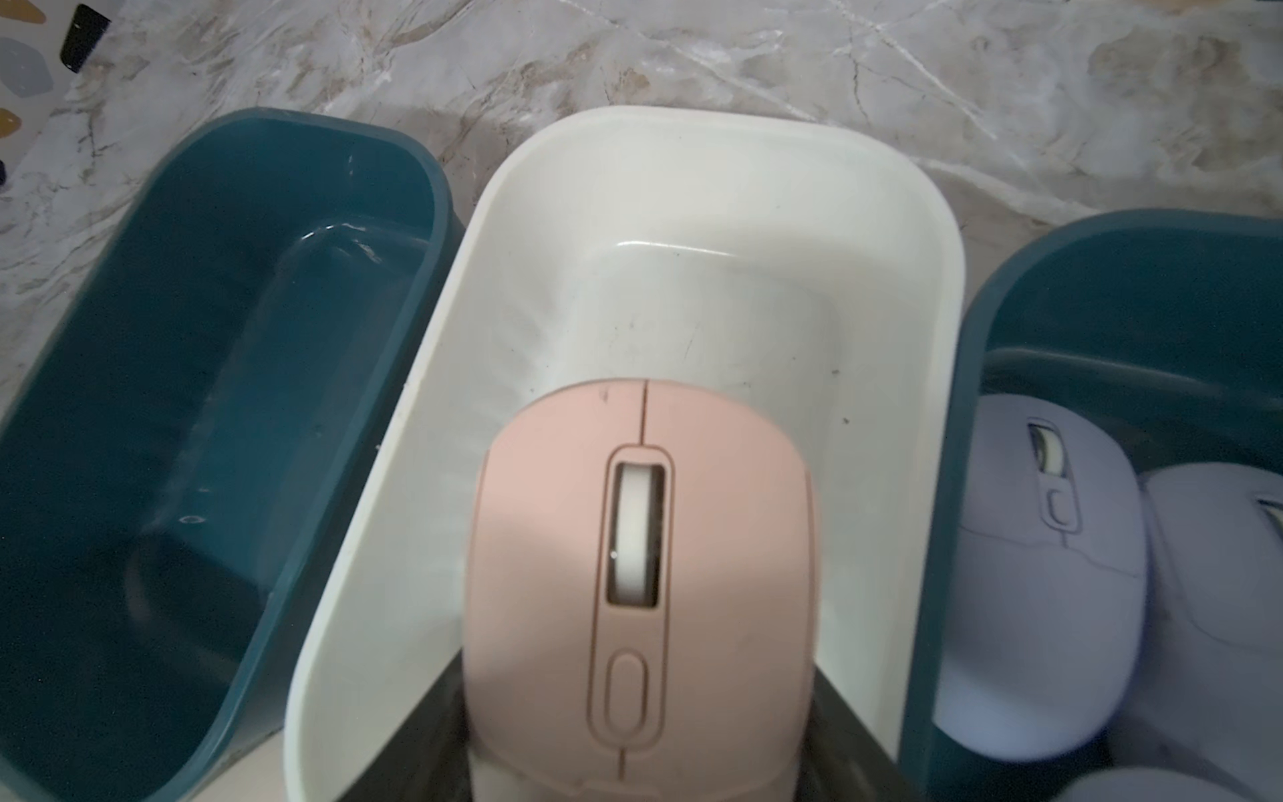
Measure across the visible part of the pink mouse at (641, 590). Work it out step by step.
Physical size ≈ 5.4 cm
Edge pixels: (466, 590), (818, 590)
Size in pixels = 818 - 466 = 352 px
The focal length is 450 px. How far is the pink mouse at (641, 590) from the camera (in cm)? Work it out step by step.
Distance = focal length · physical size / size in pixels = 450 · 5.4 / 352 = 6.9 cm
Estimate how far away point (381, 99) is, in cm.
28.4
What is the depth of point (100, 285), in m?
0.190
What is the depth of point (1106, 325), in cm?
15.2
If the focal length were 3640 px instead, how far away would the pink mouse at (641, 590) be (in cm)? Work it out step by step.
Distance = focal length · physical size / size in pixels = 3640 · 5.4 / 352 = 55.8 cm
